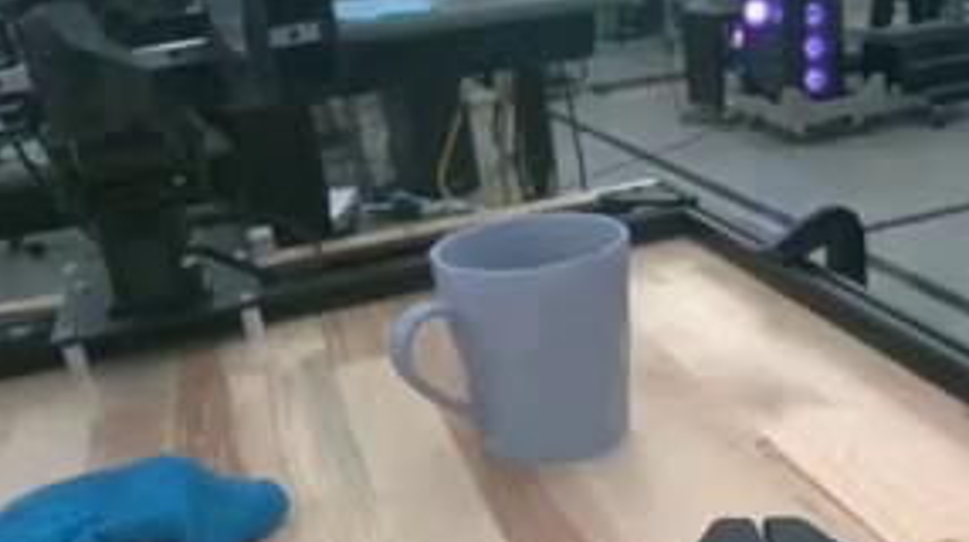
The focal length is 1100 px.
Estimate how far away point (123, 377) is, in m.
0.67
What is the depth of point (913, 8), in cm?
498.3
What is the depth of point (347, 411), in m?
0.58
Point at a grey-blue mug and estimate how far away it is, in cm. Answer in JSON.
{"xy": [530, 306], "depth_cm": 46.5}
